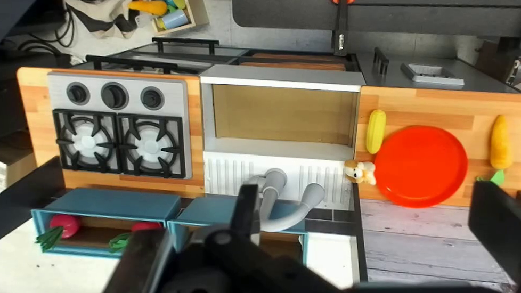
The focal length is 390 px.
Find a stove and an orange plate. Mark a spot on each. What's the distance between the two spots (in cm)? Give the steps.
Stove: at (121, 115), depth ≈ 85.4 cm
Orange plate: at (422, 162), depth ≈ 78.9 cm
Gap in the image plane ≈ 64.4 cm
Depth gap = 85.4 − 78.9 = 6.5 cm
Total distance = √(gap in the image plane² + depth gap²) = √(64.4² + 6.5²) = 64.7 cm
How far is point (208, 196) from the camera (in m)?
0.899
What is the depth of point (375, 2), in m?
0.683
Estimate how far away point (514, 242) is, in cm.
13.1
